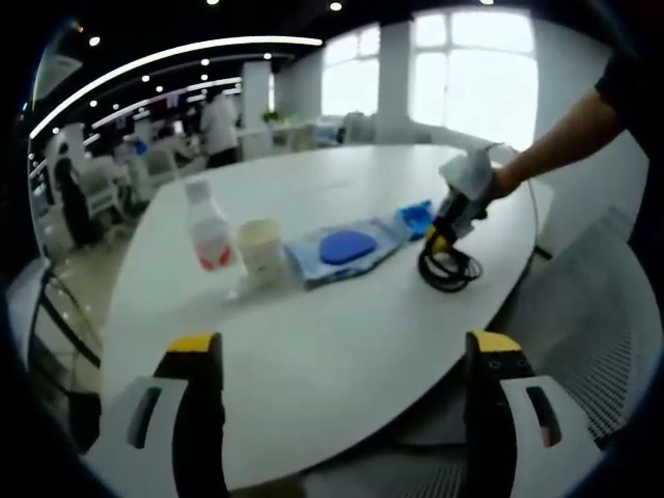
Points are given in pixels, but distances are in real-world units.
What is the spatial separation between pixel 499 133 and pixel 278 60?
6.009 m

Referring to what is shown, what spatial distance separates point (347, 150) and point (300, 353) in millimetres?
1192

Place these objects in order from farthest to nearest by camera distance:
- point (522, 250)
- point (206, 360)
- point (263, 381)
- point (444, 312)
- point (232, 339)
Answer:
point (522, 250) > point (444, 312) > point (232, 339) > point (263, 381) > point (206, 360)

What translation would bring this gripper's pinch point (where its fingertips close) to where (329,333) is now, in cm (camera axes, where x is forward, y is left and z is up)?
(13.4, 1.2, -6.0)

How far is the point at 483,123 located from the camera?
5.979 feet

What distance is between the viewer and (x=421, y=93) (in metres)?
2.316

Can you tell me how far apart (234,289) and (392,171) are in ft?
2.551

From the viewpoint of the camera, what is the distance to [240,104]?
448.6 centimetres

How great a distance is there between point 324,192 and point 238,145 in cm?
267.2

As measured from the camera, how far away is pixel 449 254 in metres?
0.380

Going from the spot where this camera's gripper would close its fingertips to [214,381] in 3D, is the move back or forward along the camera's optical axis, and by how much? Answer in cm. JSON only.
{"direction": "back", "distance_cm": 5.9}

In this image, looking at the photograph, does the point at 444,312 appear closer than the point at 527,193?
Yes

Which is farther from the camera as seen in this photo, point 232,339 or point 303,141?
point 303,141

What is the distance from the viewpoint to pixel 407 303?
300 mm

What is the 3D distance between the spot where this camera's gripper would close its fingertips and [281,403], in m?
0.139

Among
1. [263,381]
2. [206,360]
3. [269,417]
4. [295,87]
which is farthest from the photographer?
[295,87]

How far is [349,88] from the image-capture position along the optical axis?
11.051 feet

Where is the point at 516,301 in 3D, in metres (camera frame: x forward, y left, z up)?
(0.291, -0.311, -0.101)

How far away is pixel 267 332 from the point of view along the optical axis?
25.4 centimetres

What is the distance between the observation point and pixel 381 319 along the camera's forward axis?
0.278m

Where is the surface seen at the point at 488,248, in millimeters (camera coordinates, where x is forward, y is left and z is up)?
(420, -333, -8)

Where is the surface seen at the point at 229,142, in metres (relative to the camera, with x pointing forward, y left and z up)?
(2.213, 1.343, 1.231)

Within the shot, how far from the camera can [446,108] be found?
2.132 meters

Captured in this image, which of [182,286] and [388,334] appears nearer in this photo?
[388,334]

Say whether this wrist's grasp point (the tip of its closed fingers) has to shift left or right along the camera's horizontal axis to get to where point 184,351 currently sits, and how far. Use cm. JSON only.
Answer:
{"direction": "left", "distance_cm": 7.0}

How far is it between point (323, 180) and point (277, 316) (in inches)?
22.53

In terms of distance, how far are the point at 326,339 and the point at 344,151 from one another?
114.2 centimetres
